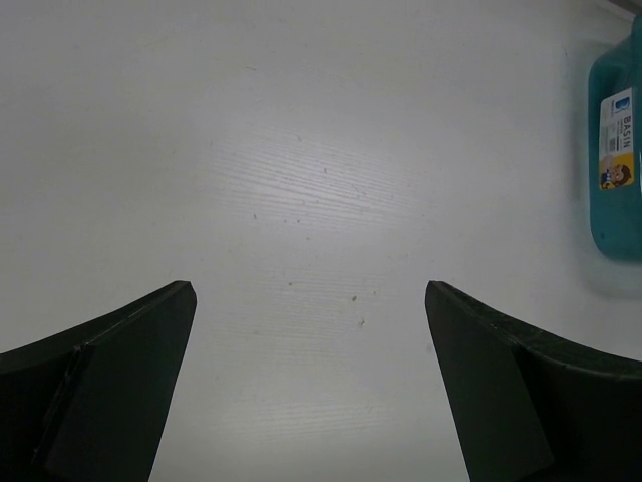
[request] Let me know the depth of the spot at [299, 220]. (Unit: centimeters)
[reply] 38.9 cm
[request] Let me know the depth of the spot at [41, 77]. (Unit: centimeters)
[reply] 31.9 cm
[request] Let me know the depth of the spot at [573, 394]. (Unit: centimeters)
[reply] 6.4 cm
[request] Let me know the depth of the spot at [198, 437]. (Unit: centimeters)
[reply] 34.1 cm
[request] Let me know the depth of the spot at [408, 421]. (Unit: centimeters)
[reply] 41.7 cm
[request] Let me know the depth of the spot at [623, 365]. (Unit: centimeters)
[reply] 7.0 cm
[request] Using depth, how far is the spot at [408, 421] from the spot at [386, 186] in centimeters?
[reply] 25.3 cm
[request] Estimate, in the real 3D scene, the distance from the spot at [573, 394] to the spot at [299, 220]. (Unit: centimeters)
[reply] 33.5 cm
